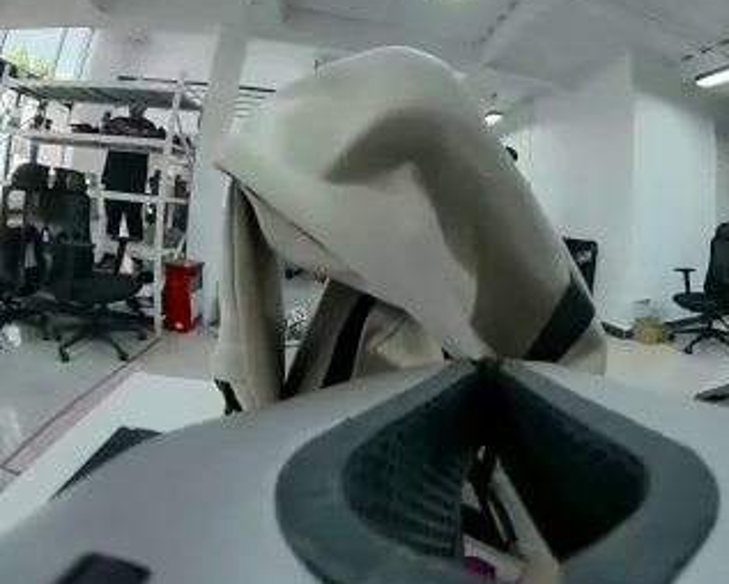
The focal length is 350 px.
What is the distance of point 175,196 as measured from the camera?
290.0 centimetres

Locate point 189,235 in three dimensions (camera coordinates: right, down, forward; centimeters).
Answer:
(-154.0, -42.6, 308.6)

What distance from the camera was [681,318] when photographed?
2.585 metres

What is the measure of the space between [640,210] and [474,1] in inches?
92.50

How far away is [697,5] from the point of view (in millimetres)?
1167

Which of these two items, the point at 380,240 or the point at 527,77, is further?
the point at 527,77

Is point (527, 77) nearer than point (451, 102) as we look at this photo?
No

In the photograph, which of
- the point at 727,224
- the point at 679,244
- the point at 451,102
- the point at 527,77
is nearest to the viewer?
the point at 451,102

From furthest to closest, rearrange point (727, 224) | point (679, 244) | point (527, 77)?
1. point (527, 77)
2. point (679, 244)
3. point (727, 224)

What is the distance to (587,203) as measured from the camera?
9.416 ft

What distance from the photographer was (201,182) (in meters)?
2.995

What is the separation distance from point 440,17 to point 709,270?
3.430 meters

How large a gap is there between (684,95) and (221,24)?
4.629 meters

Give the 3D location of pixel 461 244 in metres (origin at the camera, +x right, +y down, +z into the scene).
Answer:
(0.048, -0.023, 0.171)

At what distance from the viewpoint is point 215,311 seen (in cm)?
325.6

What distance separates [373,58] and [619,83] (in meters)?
3.517

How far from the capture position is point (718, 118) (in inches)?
85.60

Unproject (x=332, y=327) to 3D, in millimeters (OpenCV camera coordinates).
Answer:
(-18, 20, 201)

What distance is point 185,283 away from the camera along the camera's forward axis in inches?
110.39

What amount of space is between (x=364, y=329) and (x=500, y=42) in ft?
10.658

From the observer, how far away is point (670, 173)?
2264 millimetres

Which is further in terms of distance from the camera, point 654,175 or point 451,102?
point 654,175

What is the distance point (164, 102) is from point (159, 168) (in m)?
0.572
